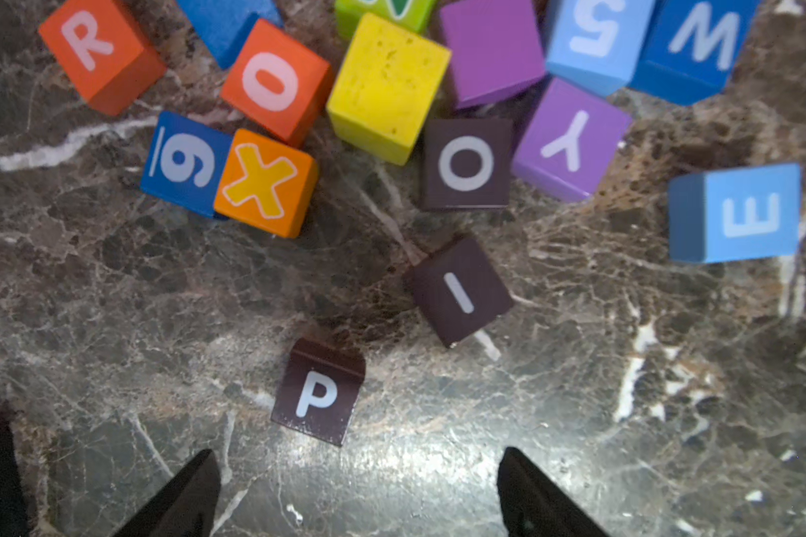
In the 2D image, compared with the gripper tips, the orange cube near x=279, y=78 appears higher.
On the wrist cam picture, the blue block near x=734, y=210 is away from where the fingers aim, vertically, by 5.5 centimeters up.
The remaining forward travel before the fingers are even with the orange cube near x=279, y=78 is 7.3 centimeters.
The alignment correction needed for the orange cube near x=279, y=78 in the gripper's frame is 2.7 centimeters left and 9.2 centimeters up.
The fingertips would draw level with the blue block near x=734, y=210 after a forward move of 4.9 centimeters.
